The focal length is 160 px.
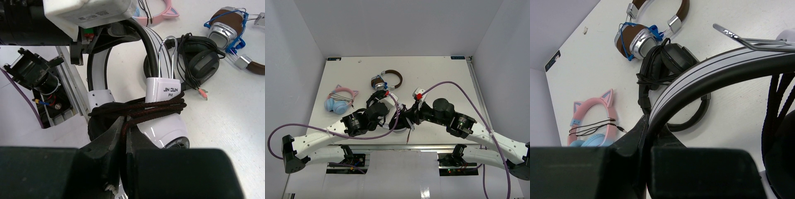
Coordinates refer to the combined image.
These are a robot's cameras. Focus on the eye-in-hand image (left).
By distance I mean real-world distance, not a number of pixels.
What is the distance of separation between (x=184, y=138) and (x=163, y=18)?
1.490ft

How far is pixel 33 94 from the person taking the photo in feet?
1.667

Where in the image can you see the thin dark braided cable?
(145,108)

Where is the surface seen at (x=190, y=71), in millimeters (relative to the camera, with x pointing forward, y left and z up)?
(365, -130, 69)

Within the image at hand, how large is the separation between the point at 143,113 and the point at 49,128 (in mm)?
388

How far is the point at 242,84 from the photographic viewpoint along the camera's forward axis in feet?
1.303

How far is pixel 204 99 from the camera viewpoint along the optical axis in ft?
1.313

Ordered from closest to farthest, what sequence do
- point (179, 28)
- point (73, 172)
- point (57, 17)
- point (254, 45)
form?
point (73, 172) → point (57, 17) → point (254, 45) → point (179, 28)

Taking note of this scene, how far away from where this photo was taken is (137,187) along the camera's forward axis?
2.9 centimetres

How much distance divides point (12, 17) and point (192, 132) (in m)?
0.368

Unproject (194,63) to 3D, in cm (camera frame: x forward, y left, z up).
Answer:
(36.3, -14.0, 8.7)

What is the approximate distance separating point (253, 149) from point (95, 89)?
0.347 meters

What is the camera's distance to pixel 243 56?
14.99 inches

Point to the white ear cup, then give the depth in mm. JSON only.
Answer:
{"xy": [165, 130], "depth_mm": 157}

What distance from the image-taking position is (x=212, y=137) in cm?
36.4

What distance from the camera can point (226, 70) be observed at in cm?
41.8

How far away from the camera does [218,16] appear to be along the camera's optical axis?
0.402 meters

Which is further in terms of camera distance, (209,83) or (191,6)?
(191,6)

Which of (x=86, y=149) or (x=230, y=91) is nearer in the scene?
(x=86, y=149)
